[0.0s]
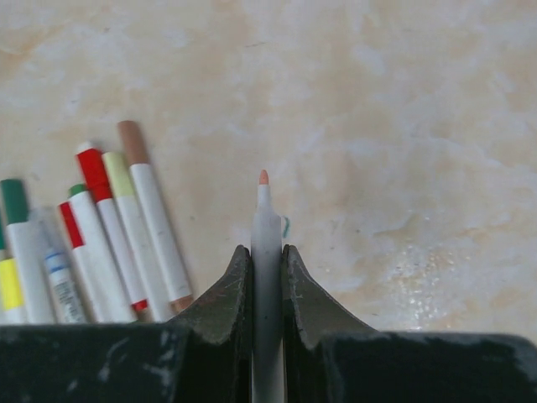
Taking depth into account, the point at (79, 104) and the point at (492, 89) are 26.5 cm apart.
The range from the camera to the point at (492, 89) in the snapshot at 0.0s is 21.3 cm.
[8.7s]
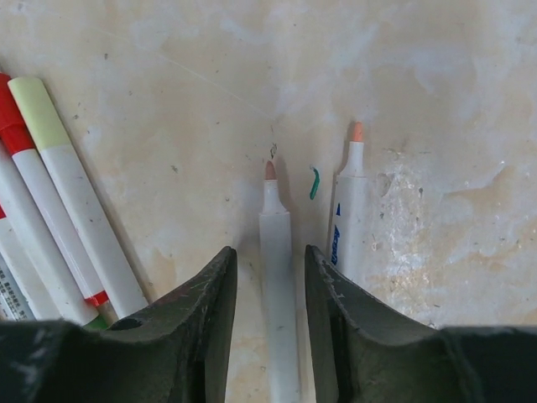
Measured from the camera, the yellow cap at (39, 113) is 15.1 cm away.
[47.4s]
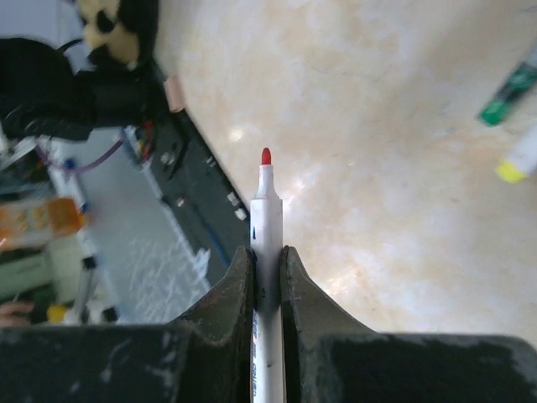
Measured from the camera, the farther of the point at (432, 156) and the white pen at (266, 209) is the point at (432, 156).
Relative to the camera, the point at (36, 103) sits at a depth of 31.8 cm.
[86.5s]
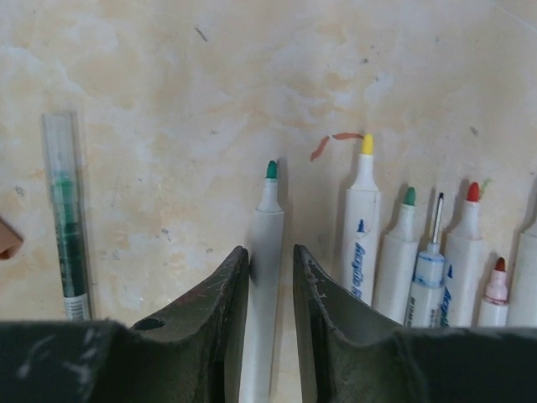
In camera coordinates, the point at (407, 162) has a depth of 13.7 cm.
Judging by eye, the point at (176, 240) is 16.3 cm from the camera.
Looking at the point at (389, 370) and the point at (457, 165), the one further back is the point at (457, 165).
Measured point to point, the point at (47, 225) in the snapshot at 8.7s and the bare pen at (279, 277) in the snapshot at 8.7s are 10.0 cm apart.
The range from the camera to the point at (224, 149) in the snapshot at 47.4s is 33.6 cm.
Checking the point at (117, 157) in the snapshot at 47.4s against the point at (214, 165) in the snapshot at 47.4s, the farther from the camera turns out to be the point at (117, 157) in the snapshot at 47.4s.
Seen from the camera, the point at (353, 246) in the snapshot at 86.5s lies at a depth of 13.4 cm.
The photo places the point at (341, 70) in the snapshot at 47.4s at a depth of 22.2 cm.
